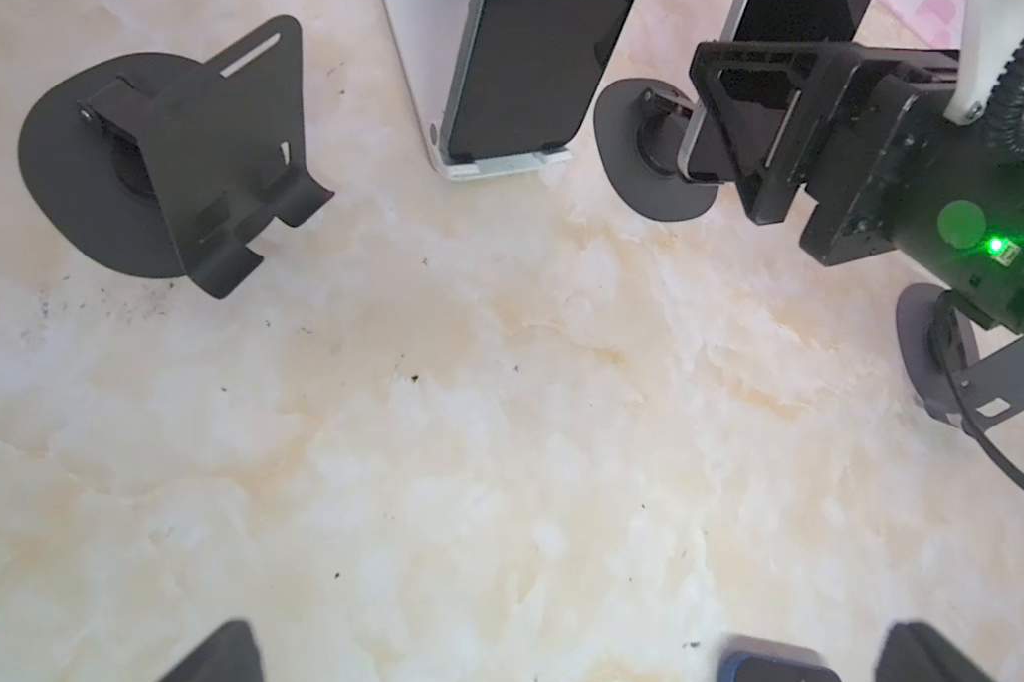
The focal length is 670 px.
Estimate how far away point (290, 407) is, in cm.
25.4
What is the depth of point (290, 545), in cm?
24.1
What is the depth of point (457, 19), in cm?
32.8
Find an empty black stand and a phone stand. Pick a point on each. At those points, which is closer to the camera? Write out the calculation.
Empty black stand: pixel (177, 169), depth ≈ 19.2 cm
Phone stand: pixel (647, 174), depth ≈ 36.8 cm
Depths: 19.2 < 36.8
Closer to the camera: empty black stand
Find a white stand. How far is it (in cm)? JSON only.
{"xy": [408, 35], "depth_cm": 31.5}
